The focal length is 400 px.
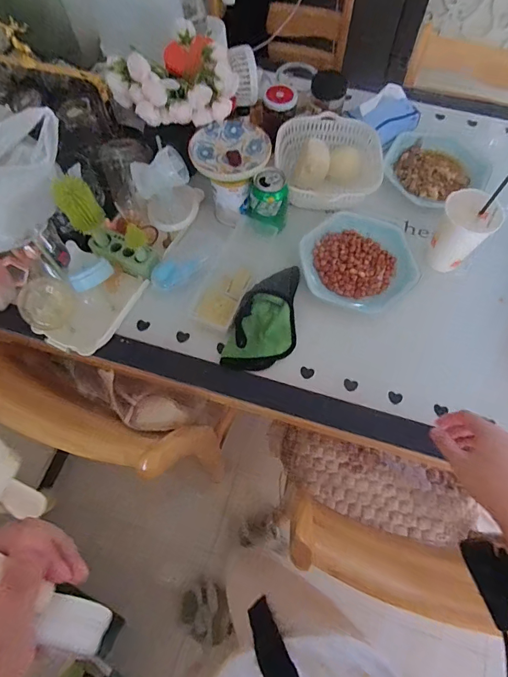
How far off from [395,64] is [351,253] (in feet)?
3.542

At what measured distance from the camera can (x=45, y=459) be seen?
120.7 cm

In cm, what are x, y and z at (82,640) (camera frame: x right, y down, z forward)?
(-10.1, 17.9, 24.8)

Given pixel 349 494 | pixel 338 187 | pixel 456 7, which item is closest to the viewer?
pixel 338 187

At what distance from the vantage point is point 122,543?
4.111 ft

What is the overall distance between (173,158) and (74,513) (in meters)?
1.121

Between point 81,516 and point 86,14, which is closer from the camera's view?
point 86,14

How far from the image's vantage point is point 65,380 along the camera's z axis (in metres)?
0.900

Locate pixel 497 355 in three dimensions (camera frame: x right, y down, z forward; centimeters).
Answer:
(39.7, 2.8, 65.0)

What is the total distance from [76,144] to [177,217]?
0.191 metres

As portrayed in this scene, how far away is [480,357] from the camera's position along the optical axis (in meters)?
0.654

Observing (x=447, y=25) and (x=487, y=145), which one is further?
(x=447, y=25)

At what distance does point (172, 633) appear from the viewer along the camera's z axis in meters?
1.120

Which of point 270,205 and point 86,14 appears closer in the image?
point 270,205

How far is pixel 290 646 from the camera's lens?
45.2 centimetres

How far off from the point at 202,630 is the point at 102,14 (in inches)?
59.32

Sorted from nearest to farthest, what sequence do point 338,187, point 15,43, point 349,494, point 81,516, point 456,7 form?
1. point 15,43
2. point 338,187
3. point 349,494
4. point 81,516
5. point 456,7

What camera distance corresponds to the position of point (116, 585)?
3.968 ft

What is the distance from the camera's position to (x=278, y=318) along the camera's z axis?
645 millimetres

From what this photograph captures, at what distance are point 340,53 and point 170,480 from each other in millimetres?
1415

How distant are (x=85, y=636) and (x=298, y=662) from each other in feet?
0.881

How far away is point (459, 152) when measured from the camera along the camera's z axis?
0.790 meters

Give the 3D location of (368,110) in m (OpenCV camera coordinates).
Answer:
(0.217, -0.432, 0.745)
